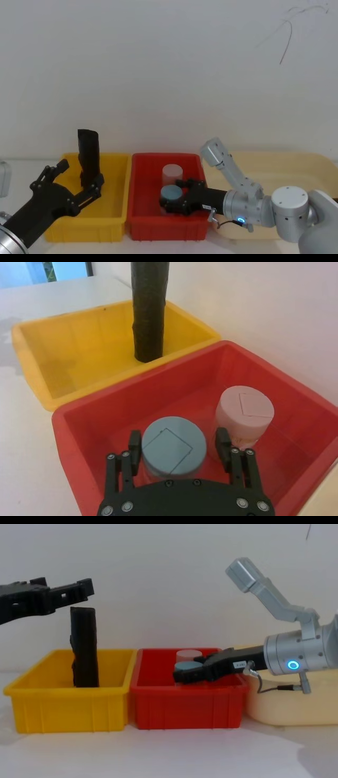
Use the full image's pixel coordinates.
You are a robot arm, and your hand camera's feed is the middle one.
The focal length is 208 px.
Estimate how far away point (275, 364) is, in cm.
30.6
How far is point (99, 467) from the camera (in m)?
0.220
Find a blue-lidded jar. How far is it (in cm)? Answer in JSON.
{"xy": [172, 446], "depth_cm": 15.4}
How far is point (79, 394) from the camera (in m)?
0.202
